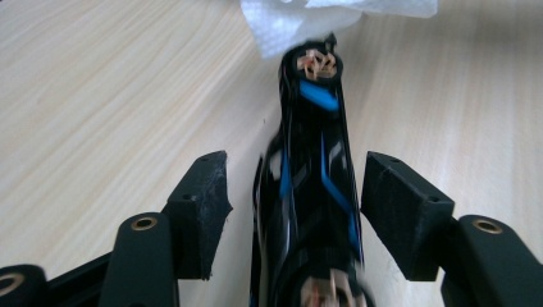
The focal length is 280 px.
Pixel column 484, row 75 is 0.0 centimeters above the table.
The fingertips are 4.4 centimeters off the table.
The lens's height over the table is 14.2 centimeters.
